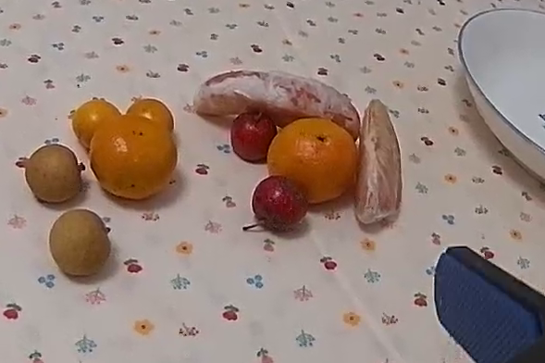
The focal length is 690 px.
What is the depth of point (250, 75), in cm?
34.8
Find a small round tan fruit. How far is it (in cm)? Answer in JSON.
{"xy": [77, 237], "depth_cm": 26.9}
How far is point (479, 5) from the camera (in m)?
0.568
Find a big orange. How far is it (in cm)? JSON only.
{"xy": [313, 154], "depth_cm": 31.9}
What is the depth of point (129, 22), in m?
0.448
